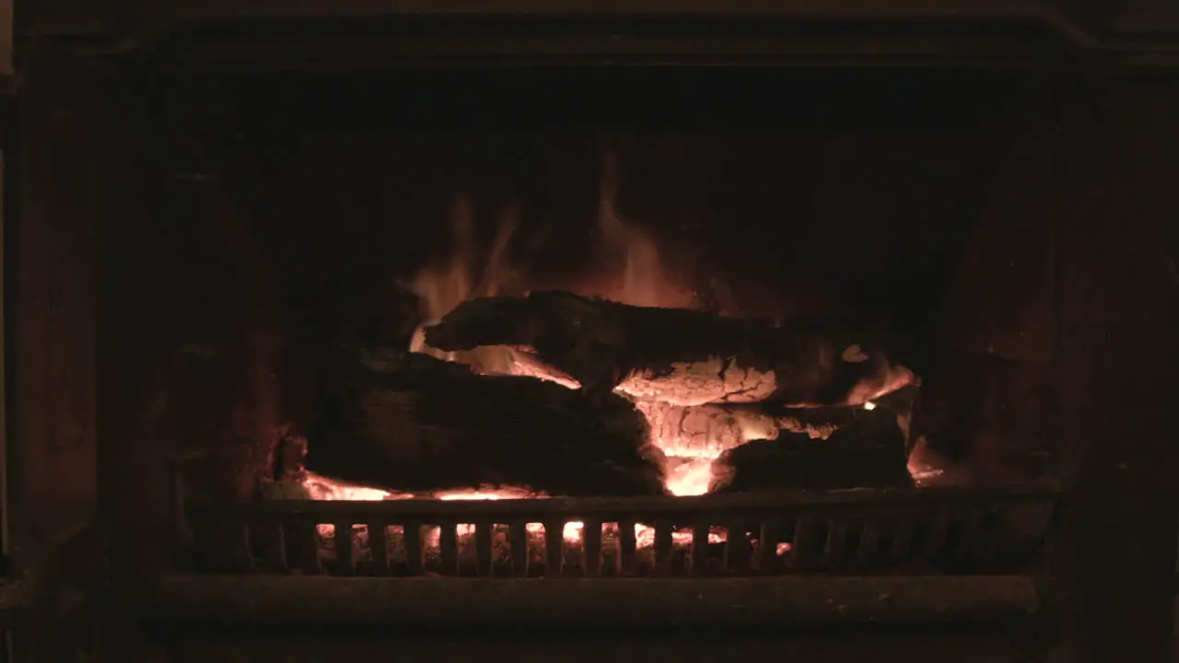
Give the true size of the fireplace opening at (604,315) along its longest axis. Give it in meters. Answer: roughly 0.592 metres
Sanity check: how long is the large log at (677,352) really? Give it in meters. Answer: roughly 0.322 metres
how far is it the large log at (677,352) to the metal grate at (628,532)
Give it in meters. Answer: roughly 0.151 metres
